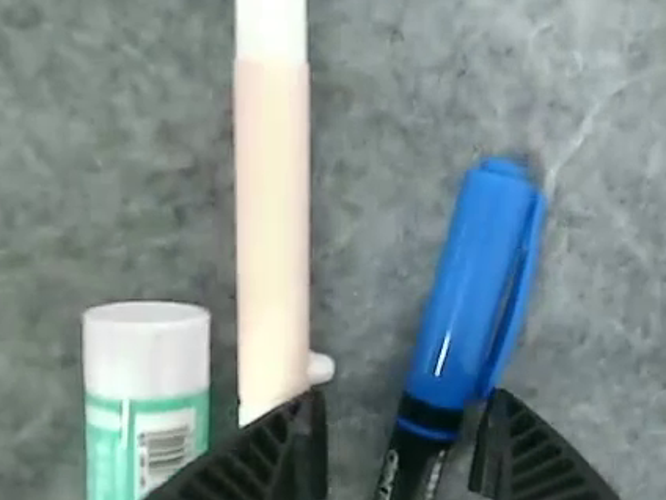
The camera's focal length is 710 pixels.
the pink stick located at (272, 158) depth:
0.117 meters
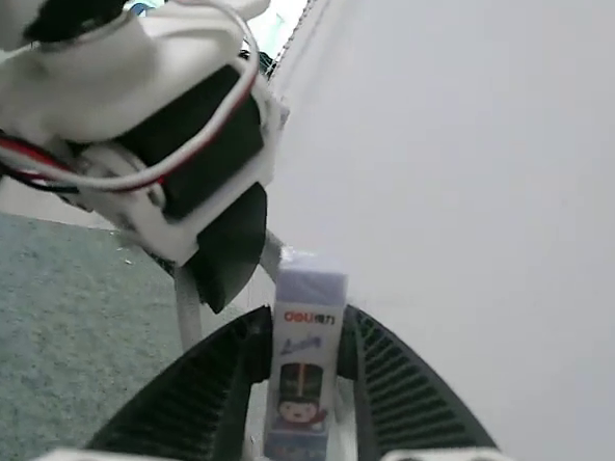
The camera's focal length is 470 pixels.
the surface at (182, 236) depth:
0.117 meters
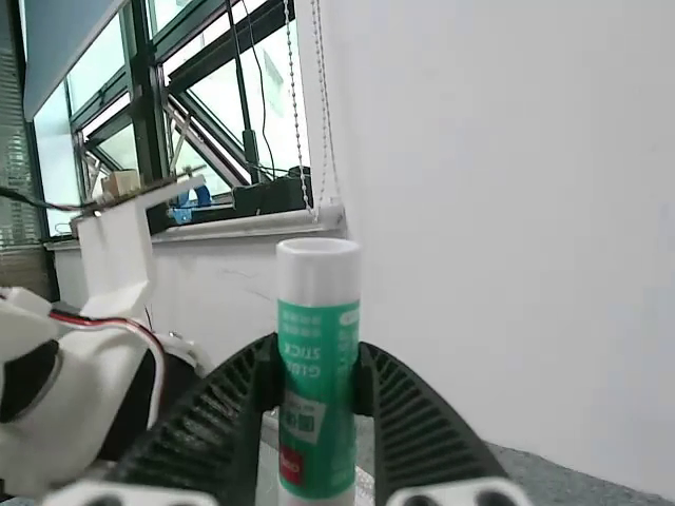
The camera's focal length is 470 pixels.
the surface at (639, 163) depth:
0.379 meters
